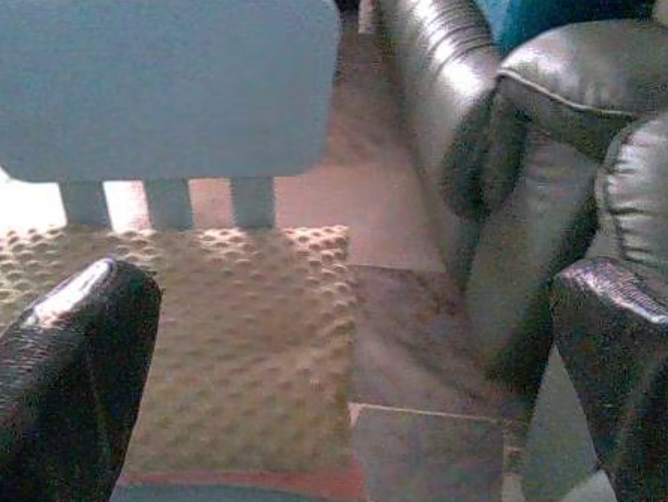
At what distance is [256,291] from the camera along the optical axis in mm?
563

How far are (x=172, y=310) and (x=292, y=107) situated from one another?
0.22 metres

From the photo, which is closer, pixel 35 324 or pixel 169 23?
pixel 35 324

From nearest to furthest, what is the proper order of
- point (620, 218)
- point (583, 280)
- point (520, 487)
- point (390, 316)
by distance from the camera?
1. point (583, 280)
2. point (620, 218)
3. point (520, 487)
4. point (390, 316)

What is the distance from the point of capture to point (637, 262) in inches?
17.08

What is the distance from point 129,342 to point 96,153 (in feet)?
1.83

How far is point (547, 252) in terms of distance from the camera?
68.0cm

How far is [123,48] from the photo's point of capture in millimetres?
548

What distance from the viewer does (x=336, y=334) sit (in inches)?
21.06

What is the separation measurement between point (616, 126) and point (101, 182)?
49.2 centimetres

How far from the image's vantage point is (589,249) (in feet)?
2.06

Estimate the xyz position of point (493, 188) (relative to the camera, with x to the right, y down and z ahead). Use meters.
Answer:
(0.208, -0.081, 0.798)

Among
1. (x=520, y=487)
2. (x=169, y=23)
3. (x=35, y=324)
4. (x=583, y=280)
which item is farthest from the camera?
(x=520, y=487)

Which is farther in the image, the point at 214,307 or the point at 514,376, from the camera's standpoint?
the point at 514,376

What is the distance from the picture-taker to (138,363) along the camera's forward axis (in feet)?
0.31

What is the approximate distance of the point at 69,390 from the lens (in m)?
0.07

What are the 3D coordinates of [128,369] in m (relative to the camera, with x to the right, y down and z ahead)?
(-0.030, 0.017, 0.089)

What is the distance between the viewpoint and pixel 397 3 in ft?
3.79

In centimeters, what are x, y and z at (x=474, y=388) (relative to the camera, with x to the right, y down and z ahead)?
(21.8, 21.4, 95.7)

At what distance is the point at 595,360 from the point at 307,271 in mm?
501

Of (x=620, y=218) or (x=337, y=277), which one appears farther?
(x=337, y=277)

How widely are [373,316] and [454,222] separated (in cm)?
23.6

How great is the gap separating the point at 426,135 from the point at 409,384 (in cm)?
38.3
